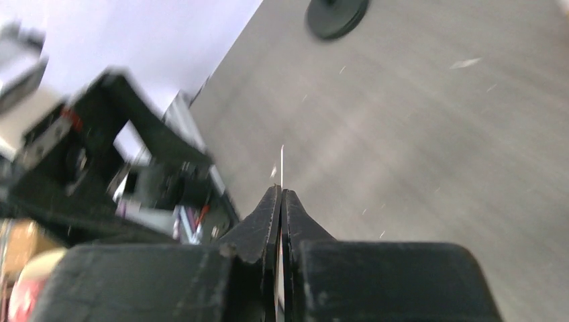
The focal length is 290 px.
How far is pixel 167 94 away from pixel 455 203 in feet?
2.133

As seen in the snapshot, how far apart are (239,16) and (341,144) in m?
0.424

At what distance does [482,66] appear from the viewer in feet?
1.017

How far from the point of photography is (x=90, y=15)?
520 millimetres

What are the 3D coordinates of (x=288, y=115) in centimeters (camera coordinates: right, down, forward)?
(0.4, -7.6, 47.3)

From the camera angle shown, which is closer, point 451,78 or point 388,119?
point 451,78

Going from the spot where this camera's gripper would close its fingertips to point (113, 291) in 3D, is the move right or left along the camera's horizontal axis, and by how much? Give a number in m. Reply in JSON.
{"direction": "left", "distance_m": 0.016}

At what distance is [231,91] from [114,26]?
0.817ft

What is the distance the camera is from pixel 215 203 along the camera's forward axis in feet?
1.732

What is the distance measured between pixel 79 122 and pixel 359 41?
36.1 centimetres

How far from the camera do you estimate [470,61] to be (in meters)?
0.319

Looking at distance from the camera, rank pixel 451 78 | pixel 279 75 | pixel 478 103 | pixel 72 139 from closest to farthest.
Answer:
1. pixel 72 139
2. pixel 478 103
3. pixel 451 78
4. pixel 279 75

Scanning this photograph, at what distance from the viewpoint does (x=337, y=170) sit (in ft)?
1.289

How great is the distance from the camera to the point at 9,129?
0.646ft

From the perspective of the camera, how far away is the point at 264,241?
8.0cm

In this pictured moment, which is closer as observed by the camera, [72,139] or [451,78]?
[72,139]

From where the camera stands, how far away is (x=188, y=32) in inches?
24.48

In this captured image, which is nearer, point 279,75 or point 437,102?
point 437,102

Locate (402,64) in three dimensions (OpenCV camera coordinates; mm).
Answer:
(148, -125, 369)

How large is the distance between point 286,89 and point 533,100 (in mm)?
327

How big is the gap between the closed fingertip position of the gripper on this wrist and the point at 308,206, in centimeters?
26.5

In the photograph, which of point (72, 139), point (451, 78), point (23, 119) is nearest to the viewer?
point (23, 119)

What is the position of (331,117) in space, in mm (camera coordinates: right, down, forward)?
(66, -64, 419)

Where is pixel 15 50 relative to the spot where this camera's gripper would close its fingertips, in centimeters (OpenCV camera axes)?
(-16.5, -8.6, 2.9)

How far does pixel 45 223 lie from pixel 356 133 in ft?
1.088

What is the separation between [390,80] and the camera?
374mm

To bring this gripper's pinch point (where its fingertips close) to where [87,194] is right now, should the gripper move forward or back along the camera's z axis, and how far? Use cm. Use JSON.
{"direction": "forward", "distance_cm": 9.1}
